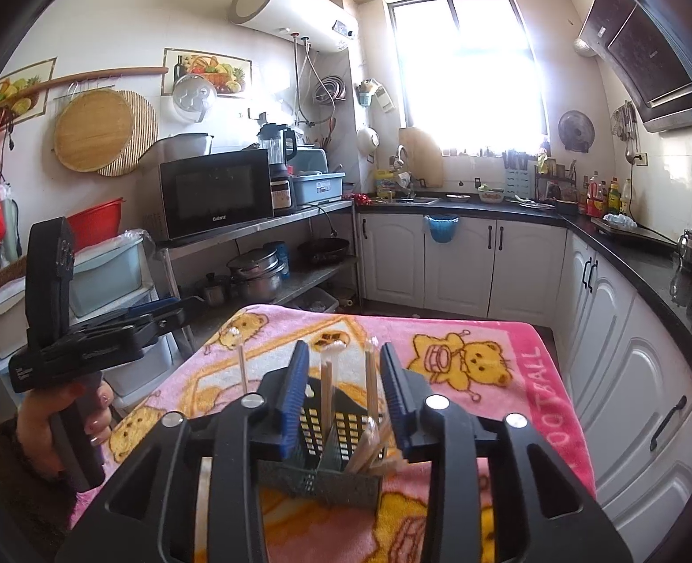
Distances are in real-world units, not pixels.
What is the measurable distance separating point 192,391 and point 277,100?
5.485 ft

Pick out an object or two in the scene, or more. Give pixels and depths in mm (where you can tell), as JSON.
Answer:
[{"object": "microwave", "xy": [214, 192], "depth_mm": 786}, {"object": "pink bear-print blanket", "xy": [479, 342], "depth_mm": 530}, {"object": "black counter", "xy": [633, 254]}, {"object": "black perforated utensil holder", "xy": [329, 443], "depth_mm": 248}]

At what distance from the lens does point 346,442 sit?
28.2 centimetres

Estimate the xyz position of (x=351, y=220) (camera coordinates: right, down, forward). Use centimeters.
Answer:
(3.5, -37.3, 163.6)

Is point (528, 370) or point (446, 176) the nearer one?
point (528, 370)

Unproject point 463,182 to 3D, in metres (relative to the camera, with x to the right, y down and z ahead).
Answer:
(0.845, -0.715, 1.729)

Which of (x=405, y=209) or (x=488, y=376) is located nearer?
(x=488, y=376)

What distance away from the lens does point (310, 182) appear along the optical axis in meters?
1.334

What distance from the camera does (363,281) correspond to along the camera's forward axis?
1791mm

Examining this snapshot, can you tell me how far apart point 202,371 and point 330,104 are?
181.1cm

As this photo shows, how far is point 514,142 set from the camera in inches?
58.06

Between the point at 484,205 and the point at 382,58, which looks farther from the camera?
the point at 382,58

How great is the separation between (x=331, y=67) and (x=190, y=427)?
7.171 ft

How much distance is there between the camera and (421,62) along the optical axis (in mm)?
1583

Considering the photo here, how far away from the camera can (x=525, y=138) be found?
1.414 meters

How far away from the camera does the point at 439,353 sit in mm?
516

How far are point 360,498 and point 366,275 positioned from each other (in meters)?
1.585

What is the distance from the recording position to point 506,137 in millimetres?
1487
